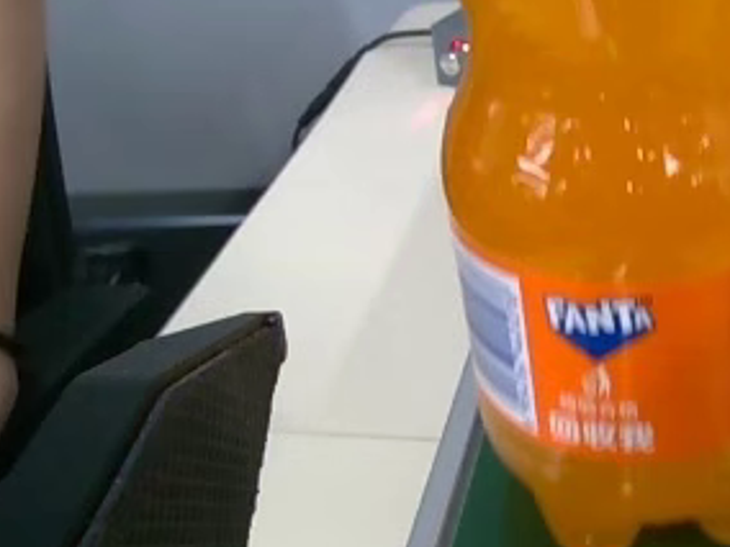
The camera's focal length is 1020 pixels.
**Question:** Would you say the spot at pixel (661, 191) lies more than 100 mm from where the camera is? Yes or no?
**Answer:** Yes.

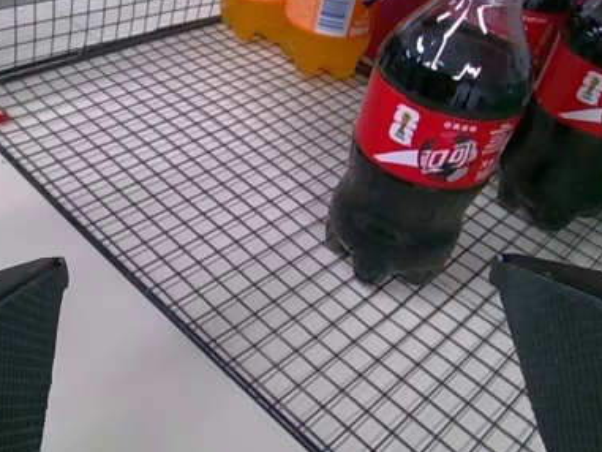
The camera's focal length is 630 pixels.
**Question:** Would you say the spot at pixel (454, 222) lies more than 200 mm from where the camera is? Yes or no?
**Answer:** Yes.

